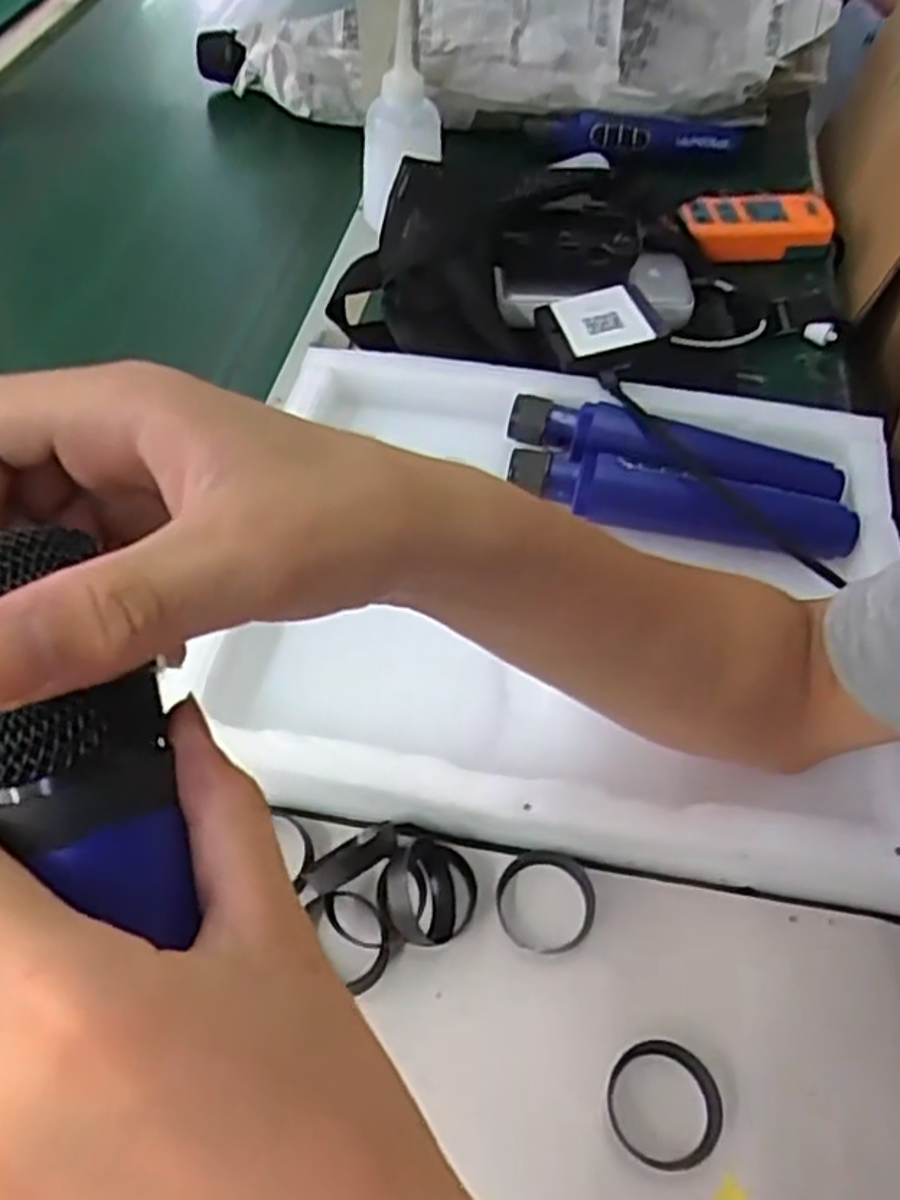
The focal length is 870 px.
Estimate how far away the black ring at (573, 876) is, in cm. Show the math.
Edges: (545, 850), (545, 955)
Actual size ≈ 4.7 cm
Size in the image = 955 - 850 = 105 px
Depth = focal length × actual size / size in the image = 870 × 4.7 / 105 = 38.9 cm
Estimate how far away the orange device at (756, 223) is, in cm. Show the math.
Edges: (686, 231), (834, 223)
Actual size ≈ 11.6 cm
Size in the image = √((834 - 686)² + (231 - 223)²) = 148 px
Depth = focal length × actual size / size in the image = 870 × 11.6 / 148 = 68.2 cm
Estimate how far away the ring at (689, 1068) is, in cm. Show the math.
Edges: (662, 1038), (662, 1172)
Actual size ≈ 5.3 cm
Size in the image = 1172 - 1038 = 134 px
Depth = focal length × actual size / size in the image = 870 × 5.3 / 134 = 34.4 cm
